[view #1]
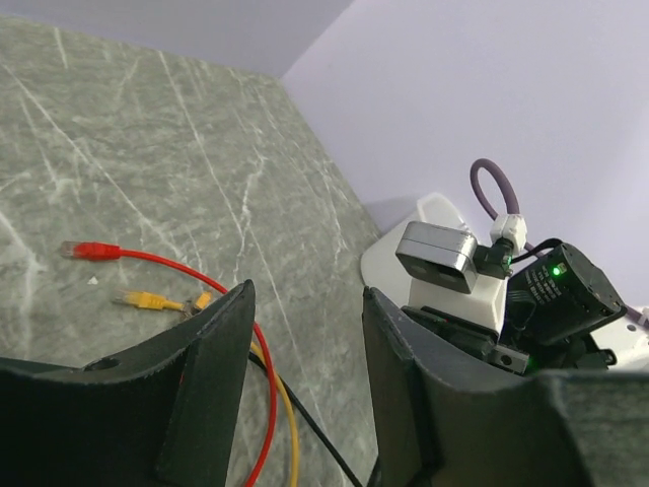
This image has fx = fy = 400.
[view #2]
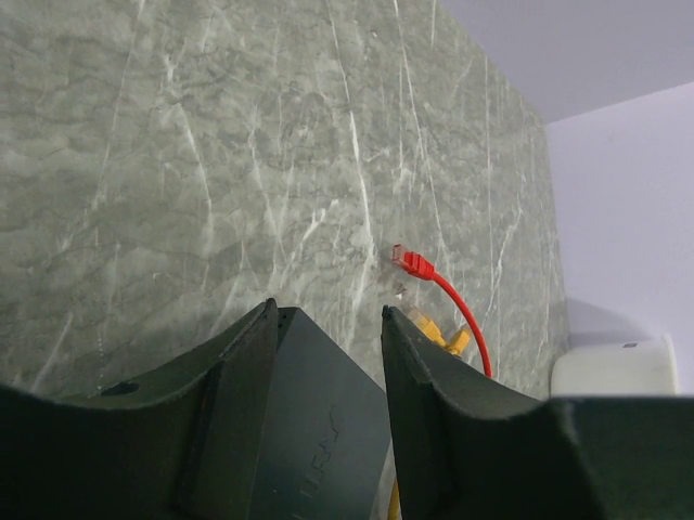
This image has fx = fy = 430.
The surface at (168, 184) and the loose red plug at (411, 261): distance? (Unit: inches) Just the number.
7.1
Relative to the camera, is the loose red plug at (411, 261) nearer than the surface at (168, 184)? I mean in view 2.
No.
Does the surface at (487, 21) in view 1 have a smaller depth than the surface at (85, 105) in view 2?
No.
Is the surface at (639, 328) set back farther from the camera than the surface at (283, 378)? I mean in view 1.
No.
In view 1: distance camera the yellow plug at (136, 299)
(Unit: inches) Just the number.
13.1
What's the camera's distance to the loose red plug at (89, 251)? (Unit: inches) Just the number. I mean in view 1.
12.5
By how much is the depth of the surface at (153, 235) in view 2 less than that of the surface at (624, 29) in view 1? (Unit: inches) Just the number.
18.1
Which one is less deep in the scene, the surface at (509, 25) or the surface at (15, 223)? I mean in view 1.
surface at (15, 223)
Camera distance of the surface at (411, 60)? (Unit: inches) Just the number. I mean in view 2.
14.2
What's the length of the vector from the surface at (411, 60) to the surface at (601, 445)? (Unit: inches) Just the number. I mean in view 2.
15.0
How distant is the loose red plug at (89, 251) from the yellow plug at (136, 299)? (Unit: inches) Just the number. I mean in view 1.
2.1
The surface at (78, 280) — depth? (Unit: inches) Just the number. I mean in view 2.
5.5
